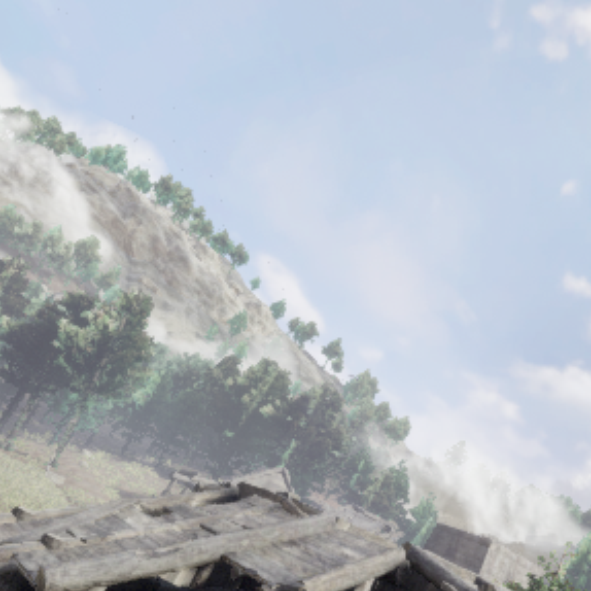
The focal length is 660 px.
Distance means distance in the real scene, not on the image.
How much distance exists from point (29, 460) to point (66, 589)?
40927 millimetres

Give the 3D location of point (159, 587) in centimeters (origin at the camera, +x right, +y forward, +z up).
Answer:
(-292, 1441, -655)

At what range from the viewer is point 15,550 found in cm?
1319

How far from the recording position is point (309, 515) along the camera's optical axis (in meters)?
14.5

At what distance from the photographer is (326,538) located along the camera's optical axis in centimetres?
1376

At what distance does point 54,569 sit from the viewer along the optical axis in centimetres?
1150

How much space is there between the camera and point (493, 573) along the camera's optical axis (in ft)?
105

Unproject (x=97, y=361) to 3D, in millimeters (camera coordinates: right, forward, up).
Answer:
(-13822, 51486, -5542)

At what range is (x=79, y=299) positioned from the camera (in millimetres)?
53587

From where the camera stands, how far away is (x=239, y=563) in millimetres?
12307

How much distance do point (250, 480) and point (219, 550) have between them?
136 feet

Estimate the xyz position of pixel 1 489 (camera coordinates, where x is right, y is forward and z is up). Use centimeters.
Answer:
(-1237, 3034, -878)

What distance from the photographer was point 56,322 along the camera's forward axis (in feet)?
160

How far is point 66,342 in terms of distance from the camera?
4957 centimetres

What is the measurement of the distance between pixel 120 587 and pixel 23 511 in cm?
303

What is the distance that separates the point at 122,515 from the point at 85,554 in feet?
9.32

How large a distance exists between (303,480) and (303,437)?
7720 millimetres
